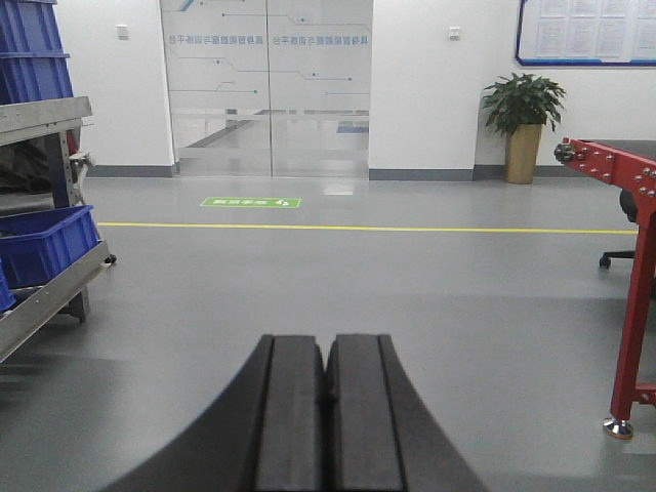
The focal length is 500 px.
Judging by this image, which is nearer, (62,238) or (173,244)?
(62,238)

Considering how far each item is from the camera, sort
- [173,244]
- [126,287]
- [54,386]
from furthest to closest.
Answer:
[173,244] > [126,287] > [54,386]

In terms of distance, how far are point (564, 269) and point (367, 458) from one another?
2.966 metres

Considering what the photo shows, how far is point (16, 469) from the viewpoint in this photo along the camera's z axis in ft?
4.430

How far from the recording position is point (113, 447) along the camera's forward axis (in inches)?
56.44

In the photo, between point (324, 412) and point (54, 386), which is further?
point (54, 386)

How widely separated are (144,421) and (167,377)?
22.5cm

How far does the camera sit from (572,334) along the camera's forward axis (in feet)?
6.689

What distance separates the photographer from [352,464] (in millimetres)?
78

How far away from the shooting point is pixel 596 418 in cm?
153.6

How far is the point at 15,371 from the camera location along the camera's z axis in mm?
1819

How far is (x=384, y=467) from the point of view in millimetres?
77

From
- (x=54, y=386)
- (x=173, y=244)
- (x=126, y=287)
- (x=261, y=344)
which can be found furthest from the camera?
(x=173, y=244)

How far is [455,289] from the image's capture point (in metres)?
2.460

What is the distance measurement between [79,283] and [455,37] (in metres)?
3.925

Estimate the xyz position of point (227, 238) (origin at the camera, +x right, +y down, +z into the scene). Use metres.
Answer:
(-0.576, 0.097, 3.232)

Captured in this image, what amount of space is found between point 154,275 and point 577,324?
199.4 centimetres

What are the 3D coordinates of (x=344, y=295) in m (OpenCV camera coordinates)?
(0.131, 0.345, 2.409)

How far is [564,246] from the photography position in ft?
10.189

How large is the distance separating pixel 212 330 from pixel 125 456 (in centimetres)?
71.4

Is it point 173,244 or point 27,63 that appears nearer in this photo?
point 27,63

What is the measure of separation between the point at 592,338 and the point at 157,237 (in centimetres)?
247.8

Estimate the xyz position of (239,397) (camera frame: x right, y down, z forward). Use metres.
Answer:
(-0.014, 0.032, 0.094)
